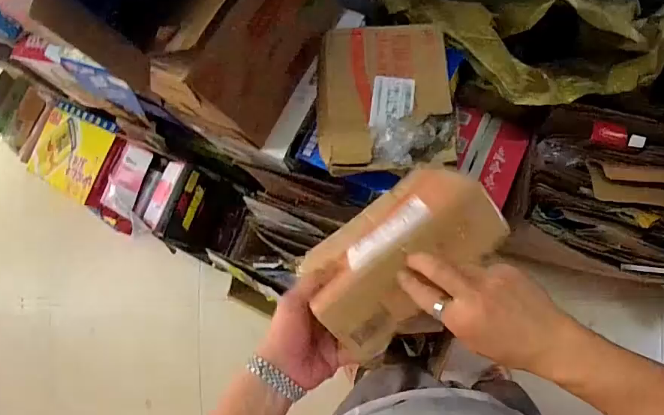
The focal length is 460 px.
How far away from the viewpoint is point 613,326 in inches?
47.46

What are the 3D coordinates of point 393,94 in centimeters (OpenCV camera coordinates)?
(9.9, -19.6, 77.4)

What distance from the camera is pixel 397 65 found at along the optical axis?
0.79 metres

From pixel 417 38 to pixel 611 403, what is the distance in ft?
2.28

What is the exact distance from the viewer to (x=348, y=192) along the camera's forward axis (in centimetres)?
91.2

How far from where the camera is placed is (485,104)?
1.05 metres

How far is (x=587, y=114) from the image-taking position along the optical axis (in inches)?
33.57

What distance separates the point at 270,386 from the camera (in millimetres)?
428

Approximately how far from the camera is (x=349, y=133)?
76.1 centimetres

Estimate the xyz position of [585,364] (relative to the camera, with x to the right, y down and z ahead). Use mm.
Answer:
(207, 126, 321)

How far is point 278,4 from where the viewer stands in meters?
0.71

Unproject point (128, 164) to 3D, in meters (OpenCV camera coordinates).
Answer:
(-0.621, -0.148, 1.302)

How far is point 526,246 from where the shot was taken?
0.99m

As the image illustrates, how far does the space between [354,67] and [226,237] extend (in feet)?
2.28
